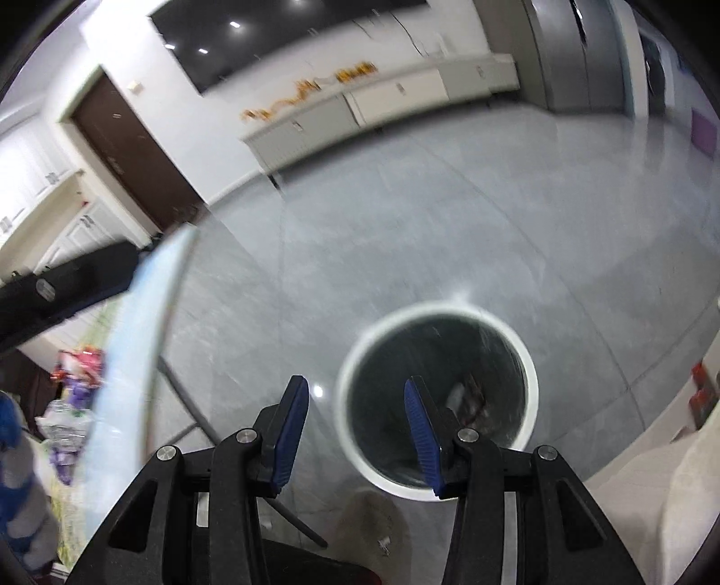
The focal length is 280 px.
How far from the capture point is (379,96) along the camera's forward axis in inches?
48.14

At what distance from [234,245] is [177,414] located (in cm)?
88.1

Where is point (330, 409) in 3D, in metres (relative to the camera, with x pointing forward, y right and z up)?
(0.623, -0.060, -0.226)

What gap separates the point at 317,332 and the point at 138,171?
2.720 metres

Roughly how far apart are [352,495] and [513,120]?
1.892m

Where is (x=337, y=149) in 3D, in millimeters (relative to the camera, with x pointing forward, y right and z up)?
(1589, -117, 1078)

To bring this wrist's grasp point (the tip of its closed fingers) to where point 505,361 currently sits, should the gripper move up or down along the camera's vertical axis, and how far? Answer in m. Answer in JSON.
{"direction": "down", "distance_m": 0.026}

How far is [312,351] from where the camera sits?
0.740 meters

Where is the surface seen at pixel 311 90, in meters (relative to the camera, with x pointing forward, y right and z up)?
(1.268, -0.268, 1.357)

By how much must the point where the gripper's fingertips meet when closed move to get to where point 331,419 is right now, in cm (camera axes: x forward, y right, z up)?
(47.9, -5.6, -20.9)

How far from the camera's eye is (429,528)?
39.7cm

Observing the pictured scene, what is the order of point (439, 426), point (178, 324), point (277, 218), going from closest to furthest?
point (439, 426) → point (178, 324) → point (277, 218)

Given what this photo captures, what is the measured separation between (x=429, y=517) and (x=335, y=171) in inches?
60.11

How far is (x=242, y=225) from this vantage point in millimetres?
1423

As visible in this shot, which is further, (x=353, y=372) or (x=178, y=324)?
(x=178, y=324)

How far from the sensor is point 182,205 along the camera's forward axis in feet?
6.698

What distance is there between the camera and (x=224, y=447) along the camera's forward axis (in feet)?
0.236

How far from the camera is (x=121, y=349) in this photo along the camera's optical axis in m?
0.273

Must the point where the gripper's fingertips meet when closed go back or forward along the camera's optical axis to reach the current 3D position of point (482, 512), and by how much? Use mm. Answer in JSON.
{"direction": "back", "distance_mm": 79}

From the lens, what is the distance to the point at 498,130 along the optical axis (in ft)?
3.633

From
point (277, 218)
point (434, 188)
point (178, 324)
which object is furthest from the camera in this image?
point (277, 218)

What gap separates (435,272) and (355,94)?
4.018 feet

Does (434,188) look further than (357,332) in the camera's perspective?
Yes

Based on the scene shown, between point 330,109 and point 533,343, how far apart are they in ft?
4.959

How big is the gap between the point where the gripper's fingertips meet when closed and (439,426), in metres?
0.052

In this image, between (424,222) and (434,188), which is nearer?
(424,222)

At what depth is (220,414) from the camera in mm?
734
